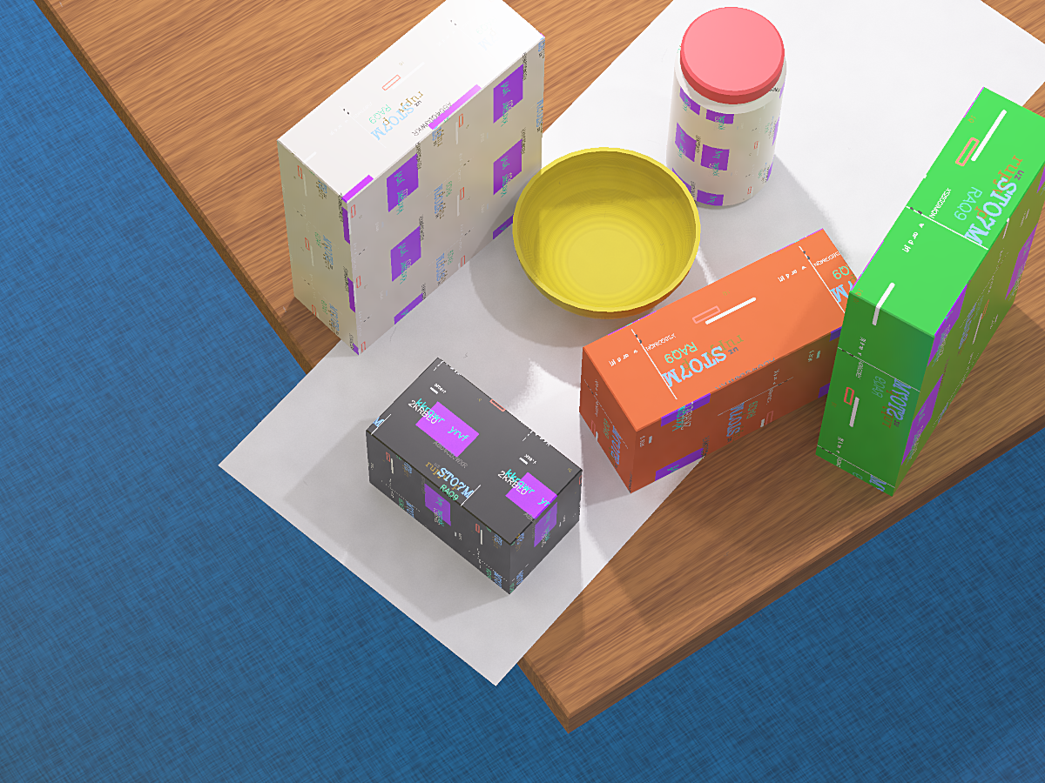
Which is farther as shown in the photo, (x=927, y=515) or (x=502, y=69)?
(x=927, y=515)

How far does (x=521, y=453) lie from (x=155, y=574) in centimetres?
110.3

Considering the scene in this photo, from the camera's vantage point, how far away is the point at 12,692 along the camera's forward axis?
3.026 meters

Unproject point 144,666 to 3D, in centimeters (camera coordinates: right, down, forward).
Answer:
(-34.4, 25.1, 303.8)

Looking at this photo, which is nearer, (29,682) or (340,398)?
(340,398)

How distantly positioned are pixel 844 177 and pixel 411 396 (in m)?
0.356

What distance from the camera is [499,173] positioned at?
2.120 metres

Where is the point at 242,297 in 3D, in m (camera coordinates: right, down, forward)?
(-0.269, -0.091, 3.207)

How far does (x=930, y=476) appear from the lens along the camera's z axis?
2.119 meters

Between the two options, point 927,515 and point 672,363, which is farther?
point 927,515

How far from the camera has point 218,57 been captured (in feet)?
7.388

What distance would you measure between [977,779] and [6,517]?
3.036ft

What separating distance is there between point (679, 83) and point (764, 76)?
56 mm

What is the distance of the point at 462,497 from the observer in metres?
2.024

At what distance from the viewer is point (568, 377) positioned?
214.8 cm

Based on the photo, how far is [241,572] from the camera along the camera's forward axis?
10.105 feet

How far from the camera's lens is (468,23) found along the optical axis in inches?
79.85

